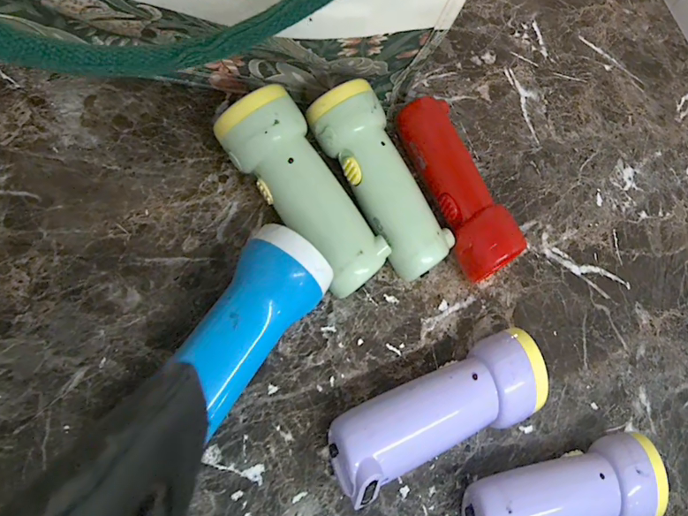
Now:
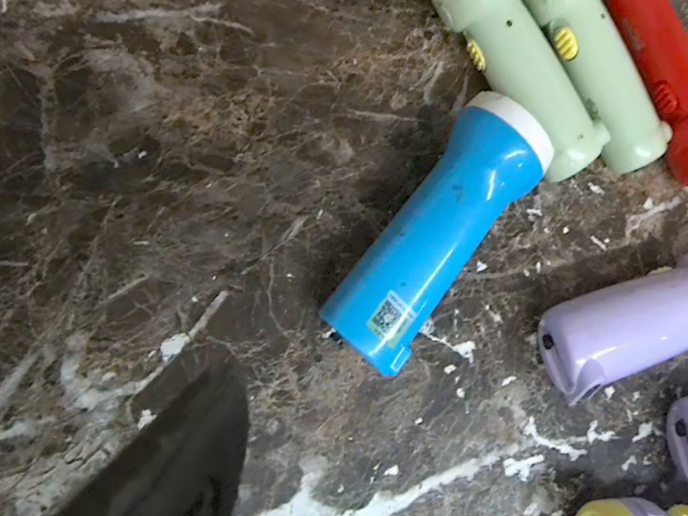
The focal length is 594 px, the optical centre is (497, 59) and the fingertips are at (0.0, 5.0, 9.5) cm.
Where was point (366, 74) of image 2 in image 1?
[157, 223]
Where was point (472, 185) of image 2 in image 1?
[249, 312]
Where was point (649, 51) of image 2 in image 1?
[432, 168]
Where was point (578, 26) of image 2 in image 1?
[361, 154]
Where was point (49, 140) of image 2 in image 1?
out of view
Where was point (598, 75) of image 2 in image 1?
[379, 196]
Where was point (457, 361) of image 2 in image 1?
[245, 486]
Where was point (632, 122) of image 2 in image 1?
[413, 233]
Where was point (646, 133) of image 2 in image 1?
[427, 242]
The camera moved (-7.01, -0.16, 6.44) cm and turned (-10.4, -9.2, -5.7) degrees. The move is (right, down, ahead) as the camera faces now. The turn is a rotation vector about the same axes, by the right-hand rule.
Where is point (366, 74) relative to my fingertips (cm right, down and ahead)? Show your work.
Match in image 1: (157, 223)
Lens distortion: small
Corrected for the turn = (157, 223) rotated by (10.4, 9.2, 5.7) degrees = (273, 77)
Parallax in x = 273 - 366 = -93 px
Pixels from centre = 273 - 497 = -224 px
Depth = (focal length * move right - pixels from centre * move ahead) / parallax = (594 * (-7.01) - (-224) * 6.44) / (-93) = (-4163.94 - (-1442.56)) / (-93) = -2721.38 / (-93) = 29.3 cm
Right of the camera = (x - centre x) * depth / focal length = (366 - 497) * 29.3 / 594 = -6.5 cm
Down from the camera = (y - centre y) * depth / focal length = (74 - 59) * 29.3 / 594 = 0.7 cm
From the fingertips = (right, down, depth) - fingertips = (-6.5, 0.7, 29.3) - (0.0, 5.0, 9.5) = (-6.5, -4.3, 19.8) cm
Between the fingers? no
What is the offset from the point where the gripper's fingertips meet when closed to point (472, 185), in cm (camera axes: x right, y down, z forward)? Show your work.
Match in image 1: (249, 312)
Lens distortion: small
Corrected for the turn = (249, 312) rotated by (10.4, 9.2, 5.7) degrees = (349, 165)
Parallax in x = 349 - 472 = -123 px
Pixels from centre = 349 - 497 = -148 px
Depth = (focal length * move right - pixels from centre * move ahead) / parallax = (594 * (-7.01) - (-148) * 6.44) / (-123) = (-4163.94 - (-953.12)) / (-123) = -3210.82 / (-123) = 26.1 cm
Right of the camera ≈ -1.1 cm
Down from the camera ≈ 5.2 cm
From the fingertips = (right, down, depth) - fingertips = (-1.1, 5.2, 26.1) - (0.0, 5.0, 9.5) = (-1.1, 0.2, 16.6) cm
Between the fingers? no
